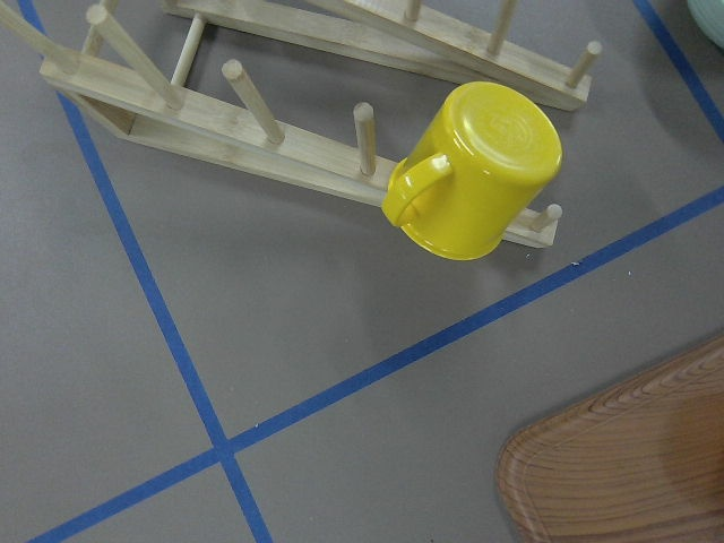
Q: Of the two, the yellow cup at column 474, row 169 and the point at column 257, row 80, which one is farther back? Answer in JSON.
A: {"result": "point at column 257, row 80"}
